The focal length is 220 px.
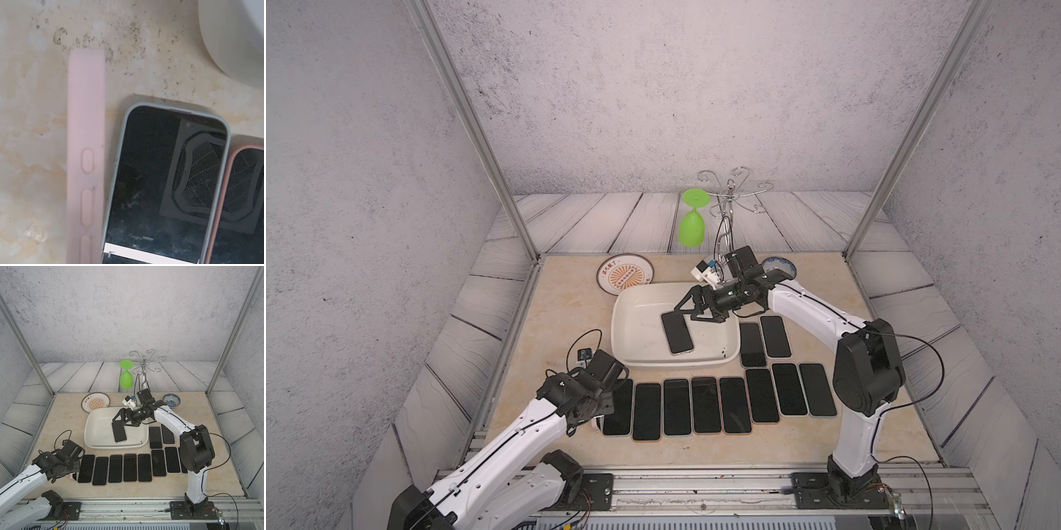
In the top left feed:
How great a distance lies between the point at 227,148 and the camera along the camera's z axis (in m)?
0.174

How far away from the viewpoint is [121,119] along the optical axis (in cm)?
16.8

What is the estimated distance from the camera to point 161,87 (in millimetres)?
174

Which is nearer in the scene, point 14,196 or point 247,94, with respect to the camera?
point 14,196

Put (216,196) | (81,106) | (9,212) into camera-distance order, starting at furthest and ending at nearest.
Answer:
(216,196)
(9,212)
(81,106)

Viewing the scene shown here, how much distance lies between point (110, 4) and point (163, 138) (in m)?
0.097

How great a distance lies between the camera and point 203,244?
171mm

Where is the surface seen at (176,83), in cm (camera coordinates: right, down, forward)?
(2.9, -3.2, 17.6)

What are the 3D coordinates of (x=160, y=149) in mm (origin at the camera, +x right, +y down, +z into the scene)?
(18, 13, 167)

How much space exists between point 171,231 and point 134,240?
26 mm

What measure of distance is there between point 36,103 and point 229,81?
0.139 meters

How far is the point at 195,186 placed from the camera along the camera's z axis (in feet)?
0.562

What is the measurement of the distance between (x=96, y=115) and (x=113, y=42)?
11.8cm

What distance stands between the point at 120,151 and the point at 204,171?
2.35 inches

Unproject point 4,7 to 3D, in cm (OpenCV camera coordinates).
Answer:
(-9.4, -8.7, 15.2)

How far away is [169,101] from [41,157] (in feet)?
0.334

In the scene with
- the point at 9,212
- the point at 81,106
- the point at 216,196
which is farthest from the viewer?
the point at 216,196

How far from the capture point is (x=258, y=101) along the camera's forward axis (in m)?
0.187

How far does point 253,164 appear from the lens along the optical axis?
0.589ft

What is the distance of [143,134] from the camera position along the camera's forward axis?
16.4 cm

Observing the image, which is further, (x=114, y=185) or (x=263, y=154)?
(x=263, y=154)

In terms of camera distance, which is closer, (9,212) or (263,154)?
(9,212)

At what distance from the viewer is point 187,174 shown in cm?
17.0
